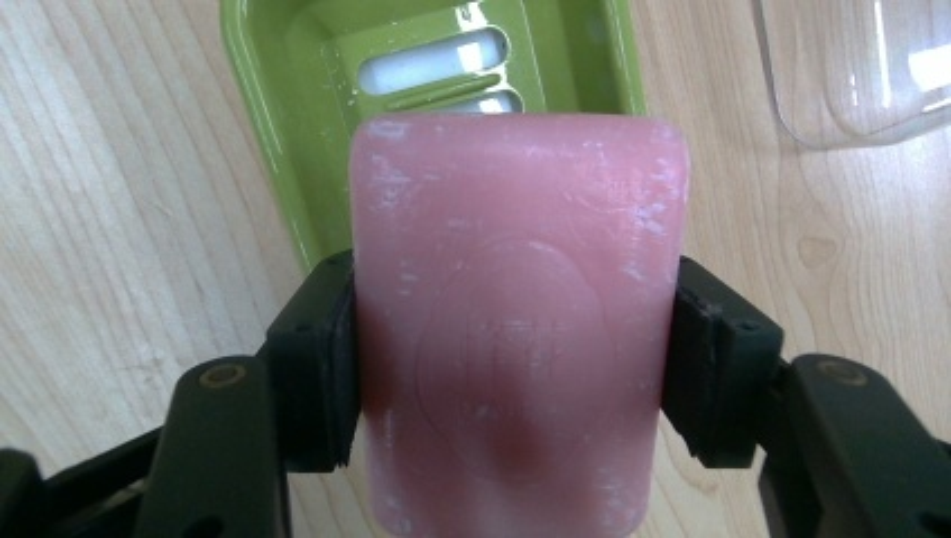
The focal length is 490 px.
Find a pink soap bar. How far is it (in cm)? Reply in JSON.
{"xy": [519, 207], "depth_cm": 6.9}
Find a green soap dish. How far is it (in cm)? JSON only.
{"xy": [337, 61], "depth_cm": 12.4}
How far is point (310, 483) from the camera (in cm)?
16.0
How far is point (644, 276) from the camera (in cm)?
7.3
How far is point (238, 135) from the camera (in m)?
0.14
